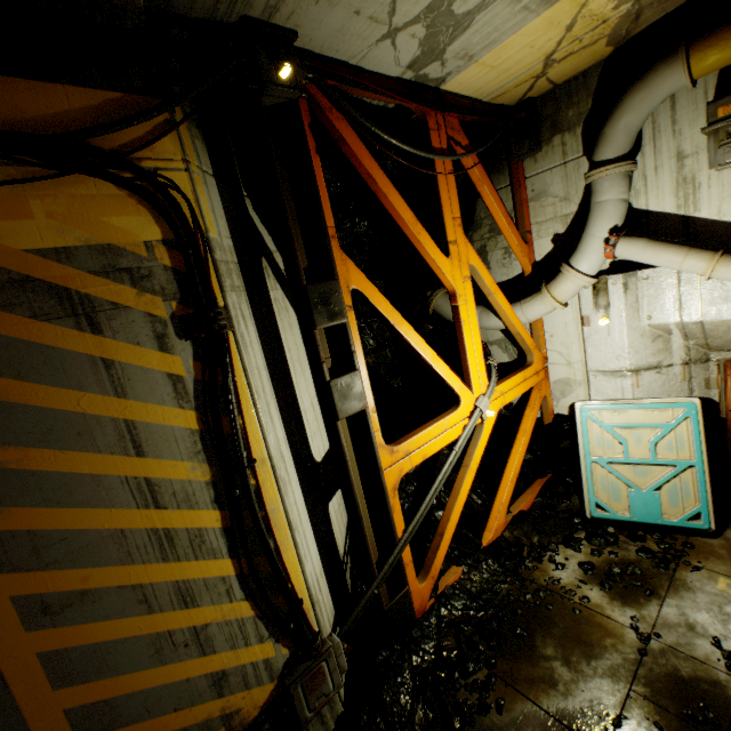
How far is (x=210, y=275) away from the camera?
318 centimetres

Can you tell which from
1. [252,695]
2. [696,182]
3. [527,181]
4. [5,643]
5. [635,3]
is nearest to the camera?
[5,643]

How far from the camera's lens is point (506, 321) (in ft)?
21.4

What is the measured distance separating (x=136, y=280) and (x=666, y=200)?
6883 mm

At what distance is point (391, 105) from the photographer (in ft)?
17.5

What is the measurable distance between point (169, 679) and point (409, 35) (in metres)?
6.56

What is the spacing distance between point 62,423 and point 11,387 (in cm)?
37

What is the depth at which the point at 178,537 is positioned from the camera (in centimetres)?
307

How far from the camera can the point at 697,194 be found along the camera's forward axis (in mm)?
5078

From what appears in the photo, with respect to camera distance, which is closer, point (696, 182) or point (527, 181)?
point (696, 182)

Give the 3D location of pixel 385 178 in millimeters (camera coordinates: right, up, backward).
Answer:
(248, 2317, -4535)

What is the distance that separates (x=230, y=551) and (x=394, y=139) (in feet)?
16.1

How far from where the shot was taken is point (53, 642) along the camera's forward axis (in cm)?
257

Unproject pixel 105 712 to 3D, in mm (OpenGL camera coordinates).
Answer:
(-1963, -2619, -2762)

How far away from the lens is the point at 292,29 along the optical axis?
347cm

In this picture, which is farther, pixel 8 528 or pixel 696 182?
pixel 696 182

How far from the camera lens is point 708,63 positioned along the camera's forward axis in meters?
4.27

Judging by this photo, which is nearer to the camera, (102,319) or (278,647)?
(102,319)

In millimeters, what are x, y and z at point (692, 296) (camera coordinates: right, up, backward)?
(4651, 982, -5195)

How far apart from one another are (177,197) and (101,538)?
274 cm

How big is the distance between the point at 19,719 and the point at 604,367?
305 inches

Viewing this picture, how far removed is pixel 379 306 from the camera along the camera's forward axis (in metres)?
4.49

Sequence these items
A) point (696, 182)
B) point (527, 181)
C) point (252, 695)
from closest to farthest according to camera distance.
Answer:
point (252, 695)
point (696, 182)
point (527, 181)
